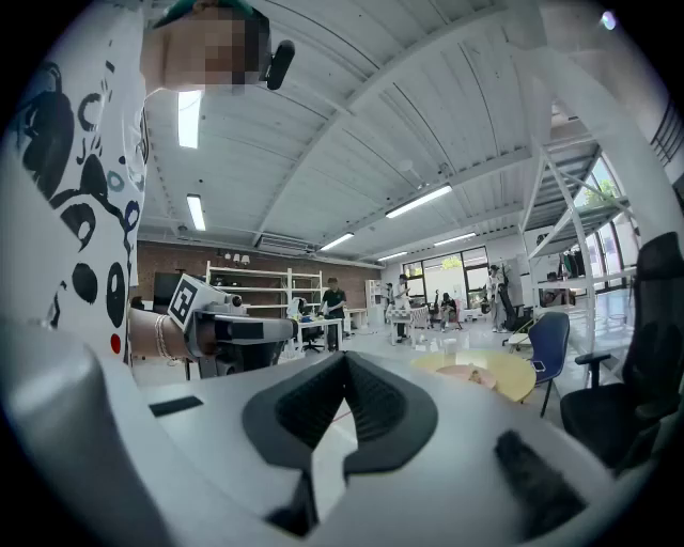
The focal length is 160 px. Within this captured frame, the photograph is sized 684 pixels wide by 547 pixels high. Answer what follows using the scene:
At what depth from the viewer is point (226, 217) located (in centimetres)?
293.7

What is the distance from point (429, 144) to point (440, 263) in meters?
4.34

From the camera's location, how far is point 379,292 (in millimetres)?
5494

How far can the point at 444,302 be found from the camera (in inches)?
166.55

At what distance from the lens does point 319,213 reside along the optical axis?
3.29 meters

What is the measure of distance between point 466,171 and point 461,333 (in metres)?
3.70

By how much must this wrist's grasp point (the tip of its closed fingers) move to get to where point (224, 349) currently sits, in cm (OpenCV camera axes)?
(-16.0, 5.4, 7.3)

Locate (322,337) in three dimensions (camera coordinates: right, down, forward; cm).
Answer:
(-54.2, 151.1, 360.4)

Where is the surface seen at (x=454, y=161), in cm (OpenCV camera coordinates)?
(163.6, -166.3, 184.5)

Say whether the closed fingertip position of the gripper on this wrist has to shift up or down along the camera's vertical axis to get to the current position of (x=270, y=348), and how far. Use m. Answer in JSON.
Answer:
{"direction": "down", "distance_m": 0.050}

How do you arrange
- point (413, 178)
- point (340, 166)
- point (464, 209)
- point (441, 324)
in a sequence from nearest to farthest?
point (340, 166) < point (413, 178) < point (464, 209) < point (441, 324)

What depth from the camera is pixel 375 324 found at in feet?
18.24

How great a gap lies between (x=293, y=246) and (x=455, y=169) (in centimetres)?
407.5

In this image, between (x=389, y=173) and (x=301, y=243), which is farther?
(x=301, y=243)

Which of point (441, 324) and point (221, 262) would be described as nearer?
point (221, 262)

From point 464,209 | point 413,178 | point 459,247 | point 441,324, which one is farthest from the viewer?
point 459,247

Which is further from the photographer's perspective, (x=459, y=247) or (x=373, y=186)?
(x=459, y=247)

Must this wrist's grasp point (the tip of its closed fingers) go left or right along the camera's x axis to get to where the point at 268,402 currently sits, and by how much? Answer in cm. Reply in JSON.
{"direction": "left", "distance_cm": 2.4}

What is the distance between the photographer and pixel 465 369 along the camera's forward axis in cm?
53.6

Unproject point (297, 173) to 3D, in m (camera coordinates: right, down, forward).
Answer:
(-0.633, -1.320, 1.892)

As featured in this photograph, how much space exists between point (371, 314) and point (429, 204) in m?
4.00

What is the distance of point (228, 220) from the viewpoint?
3.06 meters

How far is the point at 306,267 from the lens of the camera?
16.889 feet

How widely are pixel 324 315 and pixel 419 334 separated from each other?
110.12 inches

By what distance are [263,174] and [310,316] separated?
239.9cm

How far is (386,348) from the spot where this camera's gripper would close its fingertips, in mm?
3693

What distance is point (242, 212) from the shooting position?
112.80 inches
